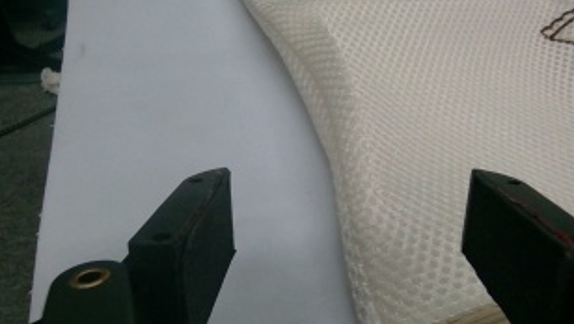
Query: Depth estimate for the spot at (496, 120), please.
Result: 0.202 m
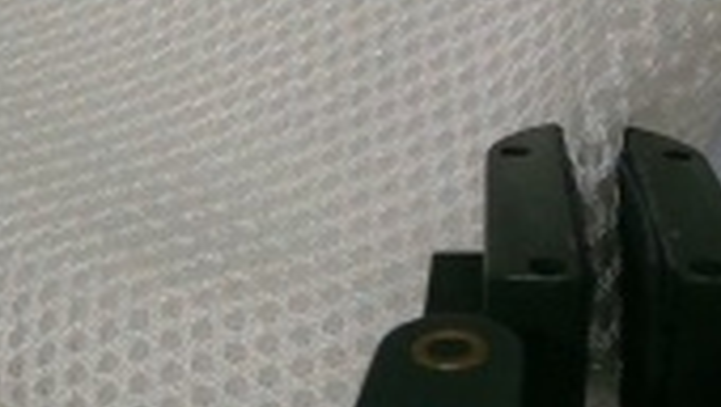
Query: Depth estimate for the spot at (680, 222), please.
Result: 0.080 m
